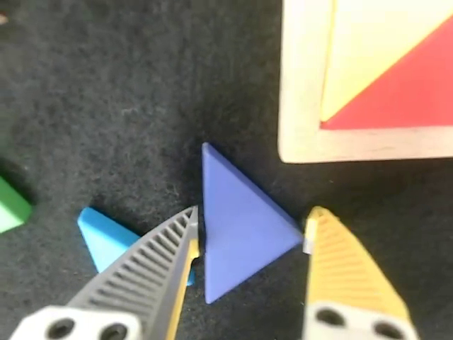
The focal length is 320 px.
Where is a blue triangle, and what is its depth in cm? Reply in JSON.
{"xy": [250, 231], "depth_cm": 11.2}
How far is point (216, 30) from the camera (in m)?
0.08
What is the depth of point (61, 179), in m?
0.11
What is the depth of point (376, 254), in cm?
12.4
